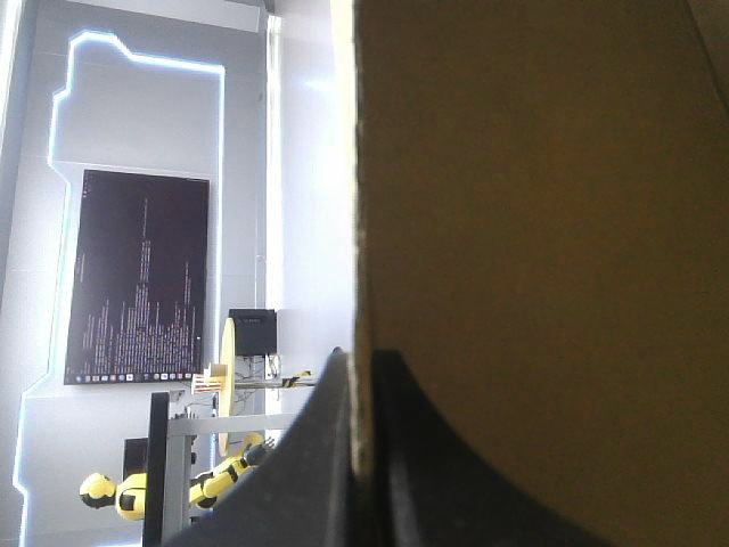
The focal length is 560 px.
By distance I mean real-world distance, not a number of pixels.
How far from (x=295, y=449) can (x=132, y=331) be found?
4719 mm

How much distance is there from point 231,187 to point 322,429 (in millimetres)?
5047

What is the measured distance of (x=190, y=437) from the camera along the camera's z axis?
5.027ft

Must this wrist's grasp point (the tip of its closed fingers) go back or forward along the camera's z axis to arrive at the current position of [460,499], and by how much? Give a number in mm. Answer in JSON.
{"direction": "back", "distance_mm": 54}

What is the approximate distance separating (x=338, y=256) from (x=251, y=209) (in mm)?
1861

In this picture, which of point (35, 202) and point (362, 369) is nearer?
point (362, 369)

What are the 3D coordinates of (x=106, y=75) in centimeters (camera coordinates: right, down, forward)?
(-216.5, -145.1, 485.8)

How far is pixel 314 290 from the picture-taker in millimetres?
3847

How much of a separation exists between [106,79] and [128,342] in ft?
7.383

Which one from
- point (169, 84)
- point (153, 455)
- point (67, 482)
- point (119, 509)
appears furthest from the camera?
point (169, 84)

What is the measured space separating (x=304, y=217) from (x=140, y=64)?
7.145 feet

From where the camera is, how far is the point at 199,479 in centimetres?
283.2

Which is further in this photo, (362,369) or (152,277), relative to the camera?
(152,277)

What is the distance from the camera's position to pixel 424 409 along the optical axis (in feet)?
0.297

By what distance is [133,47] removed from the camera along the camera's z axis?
499.3 cm

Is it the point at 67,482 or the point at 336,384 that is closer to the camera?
the point at 336,384

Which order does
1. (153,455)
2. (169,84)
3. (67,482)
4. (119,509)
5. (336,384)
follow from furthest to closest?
(169,84) → (67,482) → (119,509) → (153,455) → (336,384)

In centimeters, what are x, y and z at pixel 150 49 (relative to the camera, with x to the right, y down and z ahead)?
(-184.9, -173.5, 502.7)

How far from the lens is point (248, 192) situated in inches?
197.36

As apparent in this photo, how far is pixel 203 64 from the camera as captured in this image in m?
5.150

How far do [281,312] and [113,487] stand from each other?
2177 millimetres

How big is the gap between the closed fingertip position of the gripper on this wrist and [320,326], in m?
3.607

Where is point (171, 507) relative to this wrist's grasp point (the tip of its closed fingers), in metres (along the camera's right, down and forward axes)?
(-0.471, 0.623, 1.297)

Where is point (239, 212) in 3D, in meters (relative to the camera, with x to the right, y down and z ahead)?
(-1.057, -0.289, 4.952)

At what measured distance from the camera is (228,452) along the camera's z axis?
3.013 metres

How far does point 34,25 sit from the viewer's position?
4.790 metres

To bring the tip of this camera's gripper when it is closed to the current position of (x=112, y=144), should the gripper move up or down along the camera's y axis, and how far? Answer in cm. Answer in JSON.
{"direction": "up", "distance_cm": 87.4}
